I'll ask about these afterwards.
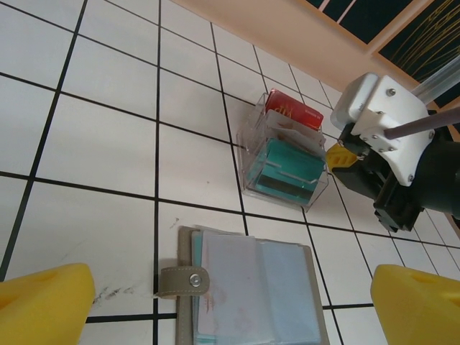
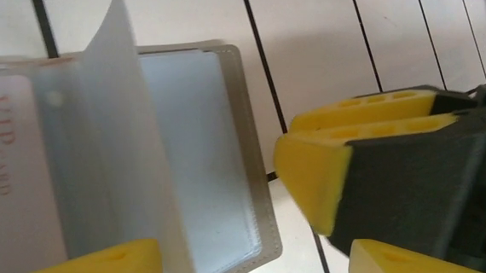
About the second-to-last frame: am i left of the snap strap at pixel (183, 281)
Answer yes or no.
No
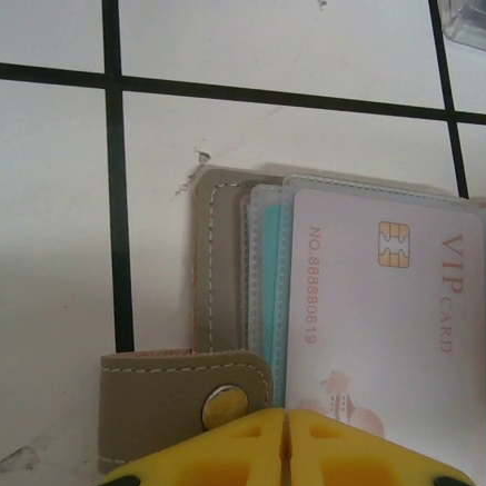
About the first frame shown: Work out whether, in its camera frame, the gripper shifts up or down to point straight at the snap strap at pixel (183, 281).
Down
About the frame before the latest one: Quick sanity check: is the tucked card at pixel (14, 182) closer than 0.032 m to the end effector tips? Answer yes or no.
No
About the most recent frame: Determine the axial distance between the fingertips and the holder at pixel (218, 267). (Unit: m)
0.023 m
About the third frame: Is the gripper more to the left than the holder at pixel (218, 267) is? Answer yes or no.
No
